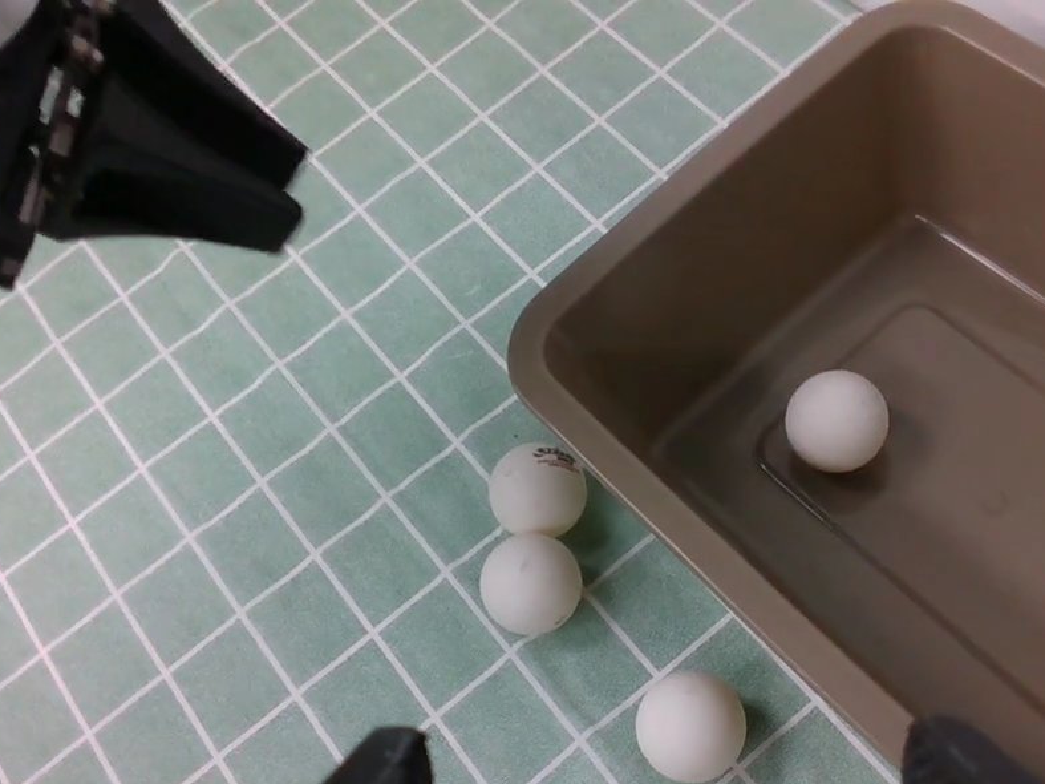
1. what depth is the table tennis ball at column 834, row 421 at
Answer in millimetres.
Approx. 471 mm.
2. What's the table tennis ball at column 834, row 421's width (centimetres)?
Approx. 4.1 cm.
